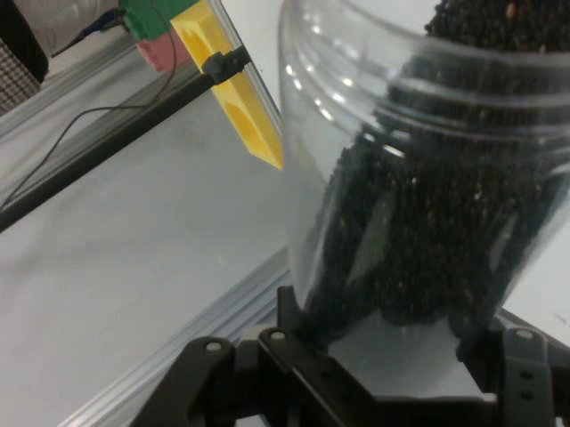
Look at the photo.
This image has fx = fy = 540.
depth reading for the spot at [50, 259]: 138.3 centimetres
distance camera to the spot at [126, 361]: 102.3 centimetres
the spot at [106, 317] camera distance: 113.5 centimetres
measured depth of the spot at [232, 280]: 107.1 centimetres
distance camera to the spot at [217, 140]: 150.2 centimetres
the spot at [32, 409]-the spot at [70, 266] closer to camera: the spot at [32, 409]
